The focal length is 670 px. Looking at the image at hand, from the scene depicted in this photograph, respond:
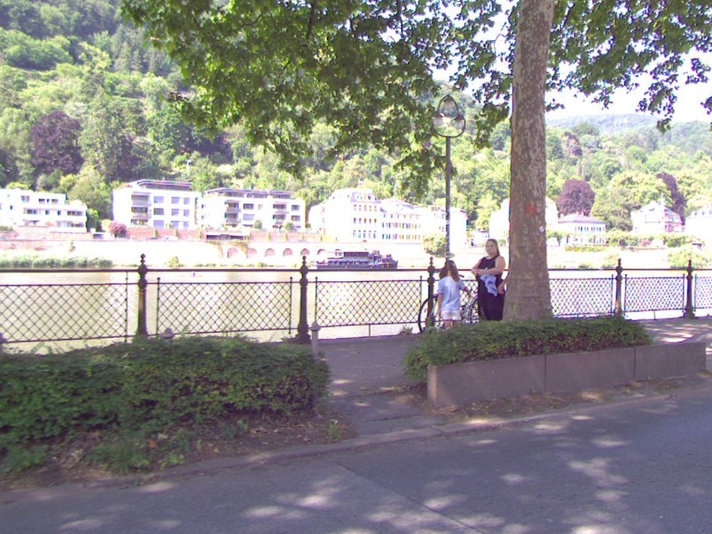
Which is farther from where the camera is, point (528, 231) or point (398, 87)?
point (398, 87)

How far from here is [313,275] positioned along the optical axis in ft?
35.2

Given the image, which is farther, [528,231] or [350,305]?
[350,305]

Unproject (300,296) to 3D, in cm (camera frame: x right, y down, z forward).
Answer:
(-86, 44, 1048)

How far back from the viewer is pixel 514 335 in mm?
7340

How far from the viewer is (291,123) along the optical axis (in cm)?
1553

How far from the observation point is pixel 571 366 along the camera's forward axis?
785 centimetres

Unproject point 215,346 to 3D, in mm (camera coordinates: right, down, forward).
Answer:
(-1187, 636, 5669)

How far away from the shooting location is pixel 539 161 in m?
8.57

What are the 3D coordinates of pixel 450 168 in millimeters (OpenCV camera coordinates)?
(1939, -1960, 13816)

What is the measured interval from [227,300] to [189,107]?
3680mm

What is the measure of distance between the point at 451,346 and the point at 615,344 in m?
2.46

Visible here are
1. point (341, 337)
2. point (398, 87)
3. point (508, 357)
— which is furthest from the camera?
point (398, 87)

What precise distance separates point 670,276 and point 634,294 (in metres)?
1.33

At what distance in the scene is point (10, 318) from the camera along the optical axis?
8.38 m

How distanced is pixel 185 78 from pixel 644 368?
335 inches

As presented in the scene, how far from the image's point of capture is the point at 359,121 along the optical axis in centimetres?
1281

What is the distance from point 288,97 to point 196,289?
5.50m

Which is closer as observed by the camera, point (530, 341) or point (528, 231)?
point (530, 341)

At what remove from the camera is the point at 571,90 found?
1766 centimetres

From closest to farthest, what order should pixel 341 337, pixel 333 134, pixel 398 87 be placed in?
pixel 341 337, pixel 398 87, pixel 333 134

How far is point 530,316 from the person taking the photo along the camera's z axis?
8245 mm

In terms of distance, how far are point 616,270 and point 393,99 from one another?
588 cm
